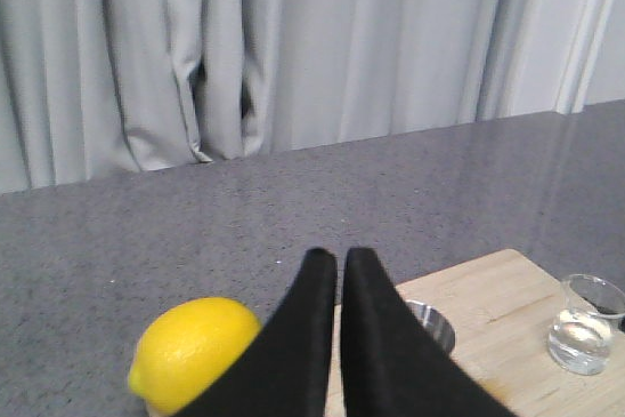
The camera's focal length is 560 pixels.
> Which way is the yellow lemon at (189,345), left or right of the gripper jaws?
left
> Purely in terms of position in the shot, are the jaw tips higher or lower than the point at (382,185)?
lower
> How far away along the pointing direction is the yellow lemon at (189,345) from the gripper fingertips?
18.3 centimeters
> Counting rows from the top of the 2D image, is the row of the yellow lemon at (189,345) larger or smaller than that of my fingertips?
larger
